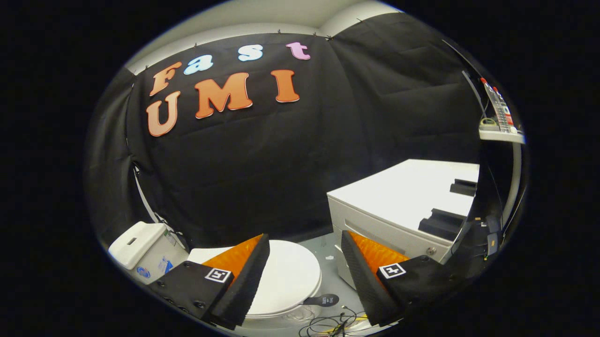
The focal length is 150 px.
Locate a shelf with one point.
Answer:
(501,135)

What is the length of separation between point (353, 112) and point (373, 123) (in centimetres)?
19.3

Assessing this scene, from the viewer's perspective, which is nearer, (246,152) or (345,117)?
(246,152)

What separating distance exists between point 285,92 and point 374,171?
3.347 feet

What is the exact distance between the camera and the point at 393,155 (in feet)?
3.350

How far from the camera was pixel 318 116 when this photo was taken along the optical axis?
1074 mm

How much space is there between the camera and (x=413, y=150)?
0.867 metres

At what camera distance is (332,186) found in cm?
122.2

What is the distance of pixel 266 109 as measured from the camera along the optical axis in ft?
3.113

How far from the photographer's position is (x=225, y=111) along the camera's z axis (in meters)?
0.848

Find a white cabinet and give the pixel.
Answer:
[403, 201]

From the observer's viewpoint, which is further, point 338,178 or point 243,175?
point 338,178

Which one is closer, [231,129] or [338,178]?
[231,129]

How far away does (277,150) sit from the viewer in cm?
103.0

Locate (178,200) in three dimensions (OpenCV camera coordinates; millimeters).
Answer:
(-972, 224, 874)

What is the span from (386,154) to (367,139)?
212 mm

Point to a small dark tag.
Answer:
[323,299]

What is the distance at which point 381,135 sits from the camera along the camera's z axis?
1047mm

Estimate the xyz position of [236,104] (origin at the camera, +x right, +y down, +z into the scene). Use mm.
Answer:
(-464, -543, 860)

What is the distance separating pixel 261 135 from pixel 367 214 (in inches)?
34.99
